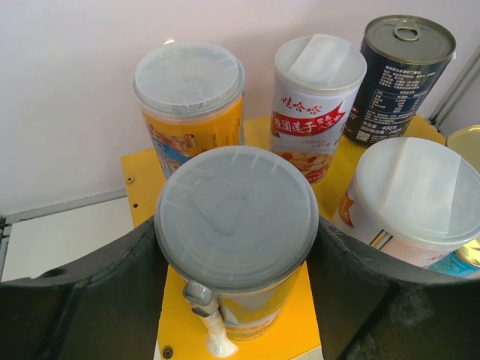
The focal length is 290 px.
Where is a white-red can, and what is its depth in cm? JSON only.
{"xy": [320, 70], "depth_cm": 20.4}
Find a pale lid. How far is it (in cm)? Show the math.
Position in the image: (237, 211)
Edge pixels: (154, 218), (317, 218)
Size in the image = 317 - 154 = 163 px
Actual size: about 6.5 cm
Depth = focal length * actual size / size in the image = 290 * 6.5 / 163 = 11.6 cm
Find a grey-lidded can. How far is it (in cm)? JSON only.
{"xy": [407, 50], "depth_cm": 24.5}
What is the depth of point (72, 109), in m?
0.516
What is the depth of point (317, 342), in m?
0.217
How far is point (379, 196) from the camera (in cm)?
14.6
